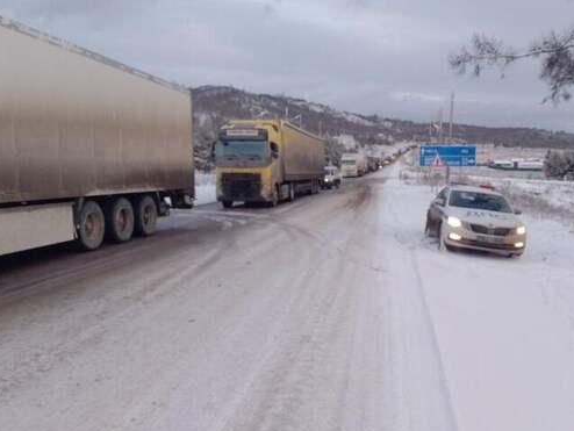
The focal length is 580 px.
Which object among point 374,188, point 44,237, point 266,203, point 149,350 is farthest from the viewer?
point 374,188

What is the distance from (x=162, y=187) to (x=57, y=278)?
5908 millimetres

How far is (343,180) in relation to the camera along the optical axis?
72.7 metres

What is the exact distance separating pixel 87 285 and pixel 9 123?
8.71 feet

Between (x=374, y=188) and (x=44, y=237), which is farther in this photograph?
(x=374, y=188)

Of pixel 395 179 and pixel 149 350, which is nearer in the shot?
pixel 149 350

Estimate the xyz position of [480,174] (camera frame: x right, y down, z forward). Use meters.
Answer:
(26.22, -5.51, 77.89)

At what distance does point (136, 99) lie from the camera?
13078 millimetres

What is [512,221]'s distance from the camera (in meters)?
12.4

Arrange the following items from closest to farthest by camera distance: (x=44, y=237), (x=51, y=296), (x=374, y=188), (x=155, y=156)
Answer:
(x=51, y=296), (x=44, y=237), (x=155, y=156), (x=374, y=188)

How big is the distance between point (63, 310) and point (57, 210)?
149 inches

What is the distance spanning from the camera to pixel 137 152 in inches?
521

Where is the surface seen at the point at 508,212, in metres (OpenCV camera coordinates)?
(5.08, -0.08, 13.17)

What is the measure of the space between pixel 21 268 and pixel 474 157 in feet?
83.4

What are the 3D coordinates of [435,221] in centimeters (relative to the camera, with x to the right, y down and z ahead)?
(358, 14, 1395)

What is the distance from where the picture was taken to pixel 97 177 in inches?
454

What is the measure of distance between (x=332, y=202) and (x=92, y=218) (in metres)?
17.9

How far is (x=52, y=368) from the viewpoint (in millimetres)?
5192

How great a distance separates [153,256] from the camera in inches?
449

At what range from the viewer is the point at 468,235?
12253 millimetres

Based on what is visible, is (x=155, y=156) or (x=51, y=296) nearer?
(x=51, y=296)

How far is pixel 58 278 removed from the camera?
922cm

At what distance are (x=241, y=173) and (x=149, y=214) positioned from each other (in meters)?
9.75
